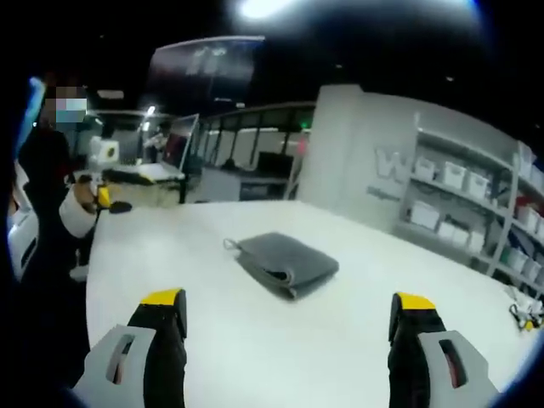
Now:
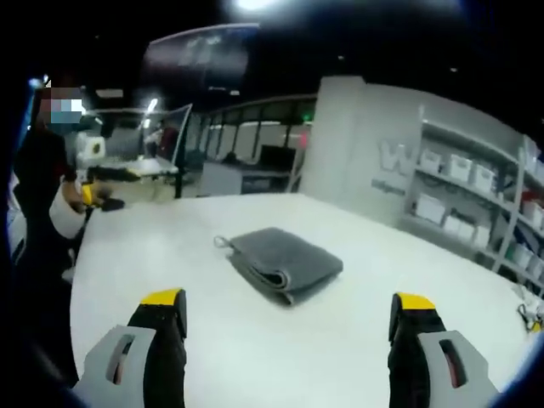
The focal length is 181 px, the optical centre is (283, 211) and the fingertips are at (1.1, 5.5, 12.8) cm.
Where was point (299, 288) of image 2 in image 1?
[302, 283]
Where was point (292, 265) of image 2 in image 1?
[295, 264]
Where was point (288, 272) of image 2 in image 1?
[292, 269]
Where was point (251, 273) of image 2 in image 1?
[258, 272]
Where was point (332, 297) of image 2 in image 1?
[330, 293]
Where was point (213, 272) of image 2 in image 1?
[221, 272]
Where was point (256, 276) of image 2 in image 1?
[263, 274]
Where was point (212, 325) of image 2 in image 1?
[215, 323]
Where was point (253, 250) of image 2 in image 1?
[261, 251]
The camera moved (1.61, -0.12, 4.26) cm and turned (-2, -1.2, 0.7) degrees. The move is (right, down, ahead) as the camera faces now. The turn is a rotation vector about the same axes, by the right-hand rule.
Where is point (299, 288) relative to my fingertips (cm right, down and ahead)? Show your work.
Match in image 1: (302, 283)
Lens distortion: too large to triangulate
Depth by eye ≈ 27.4 cm
Right of the camera ≈ 2.7 cm
Down from the camera ≈ 12.5 cm
Offset = (right, down, depth) − fingertips = (2.7, 12.5, 27.4) − (1.1, 5.5, 12.8) = (1.6, 7.0, 14.6) cm
Is that point where the fingertips would close? no
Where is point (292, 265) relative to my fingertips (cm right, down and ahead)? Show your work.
Match in image 1: (295, 264)
Lens distortion: small
With the camera's turn undone = (295, 264) rotated by (2, 1.2, -0.7) degrees = (299, 257)
Shift in y = 257 − 265 = -8 px, too small to triangulate
Depth by eye ≈ 31.2 cm
Right of the camera ≈ 1.7 cm
Down from the camera ≈ 9.6 cm
Offset = (right, down, depth) − fingertips = (1.7, 9.6, 31.2) − (1.1, 5.5, 12.8) = (0.6, 4.1, 18.4) cm
Is that point where the fingertips would close? no
